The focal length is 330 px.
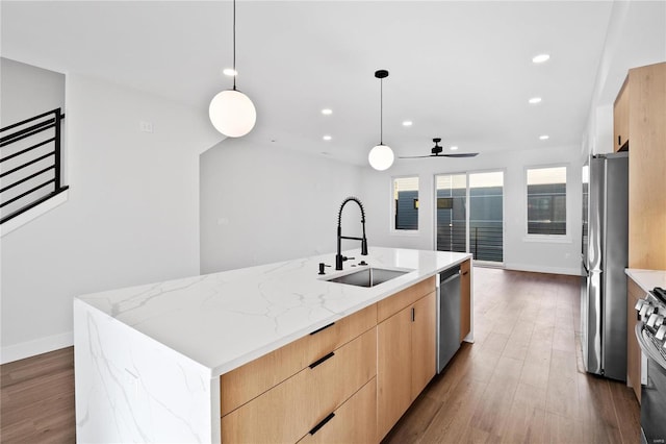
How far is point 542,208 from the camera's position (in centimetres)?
707

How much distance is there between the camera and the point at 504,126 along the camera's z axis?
5258 mm

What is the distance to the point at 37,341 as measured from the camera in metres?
3.06

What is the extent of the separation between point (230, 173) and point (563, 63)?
15.7ft

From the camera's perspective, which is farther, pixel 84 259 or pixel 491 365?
pixel 84 259

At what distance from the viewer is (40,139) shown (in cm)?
373

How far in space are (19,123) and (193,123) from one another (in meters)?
1.66

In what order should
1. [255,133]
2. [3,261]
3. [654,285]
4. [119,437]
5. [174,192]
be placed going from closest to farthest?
[119,437] → [654,285] → [3,261] → [174,192] → [255,133]

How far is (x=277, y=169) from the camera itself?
6.68 metres

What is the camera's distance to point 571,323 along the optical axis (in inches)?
144

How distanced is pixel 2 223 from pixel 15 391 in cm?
145

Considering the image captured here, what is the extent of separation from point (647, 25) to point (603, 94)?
1303mm

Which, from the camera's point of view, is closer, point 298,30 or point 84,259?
point 298,30

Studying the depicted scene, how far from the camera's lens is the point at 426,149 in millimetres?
7102

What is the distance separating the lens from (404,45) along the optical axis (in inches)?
107

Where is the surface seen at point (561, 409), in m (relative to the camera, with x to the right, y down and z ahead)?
(1.46, 1.19, 2.09)

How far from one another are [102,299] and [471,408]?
7.23 ft

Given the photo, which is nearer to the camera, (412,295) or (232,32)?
(412,295)

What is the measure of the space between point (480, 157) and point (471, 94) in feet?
14.0

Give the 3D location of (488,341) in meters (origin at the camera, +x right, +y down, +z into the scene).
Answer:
(1.52, 1.16, 3.20)

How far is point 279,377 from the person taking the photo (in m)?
1.08

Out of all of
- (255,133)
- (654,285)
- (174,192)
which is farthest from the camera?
(255,133)

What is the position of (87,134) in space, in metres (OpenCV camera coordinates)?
(-2.48, -0.88, 3.32)
